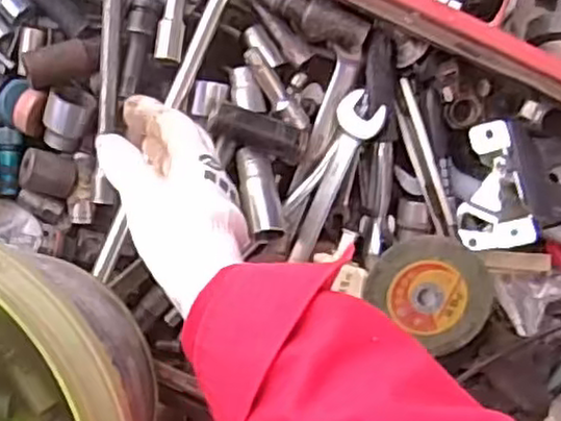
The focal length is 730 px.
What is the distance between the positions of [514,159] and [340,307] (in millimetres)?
254

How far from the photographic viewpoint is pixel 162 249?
426mm

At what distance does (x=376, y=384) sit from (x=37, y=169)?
13.18 inches

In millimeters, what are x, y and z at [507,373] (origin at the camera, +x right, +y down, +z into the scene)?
(181, 133, 609)

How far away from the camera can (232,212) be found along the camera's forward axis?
0.439 metres

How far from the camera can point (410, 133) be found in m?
0.600

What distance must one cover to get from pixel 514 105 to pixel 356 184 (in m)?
0.140

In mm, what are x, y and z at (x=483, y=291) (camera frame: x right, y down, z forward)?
(161, 66, 605)

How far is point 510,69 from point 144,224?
314 millimetres

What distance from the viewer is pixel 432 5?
586 millimetres

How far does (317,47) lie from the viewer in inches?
23.75

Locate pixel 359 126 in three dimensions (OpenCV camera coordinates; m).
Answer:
(0.060, -0.065, 0.584)

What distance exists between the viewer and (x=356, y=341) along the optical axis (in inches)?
15.59

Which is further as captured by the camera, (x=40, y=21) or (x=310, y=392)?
(x=40, y=21)

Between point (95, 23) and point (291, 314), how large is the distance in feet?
1.041

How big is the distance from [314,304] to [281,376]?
44mm

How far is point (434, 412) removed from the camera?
0.377 m

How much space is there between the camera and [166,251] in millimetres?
426

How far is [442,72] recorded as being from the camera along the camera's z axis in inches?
23.67
